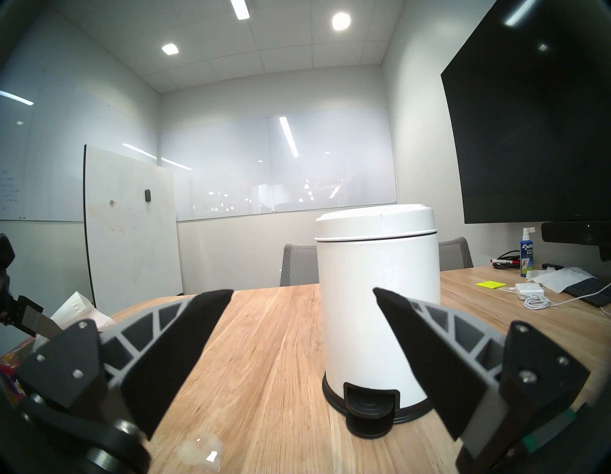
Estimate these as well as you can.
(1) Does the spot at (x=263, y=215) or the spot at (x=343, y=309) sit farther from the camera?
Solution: the spot at (x=263, y=215)
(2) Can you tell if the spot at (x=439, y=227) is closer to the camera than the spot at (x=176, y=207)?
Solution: yes
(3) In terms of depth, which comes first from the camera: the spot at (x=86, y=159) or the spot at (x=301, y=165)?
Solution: The spot at (x=86, y=159) is closer.
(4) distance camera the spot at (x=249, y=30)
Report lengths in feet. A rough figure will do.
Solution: It's roughly 7 ft from the lens.
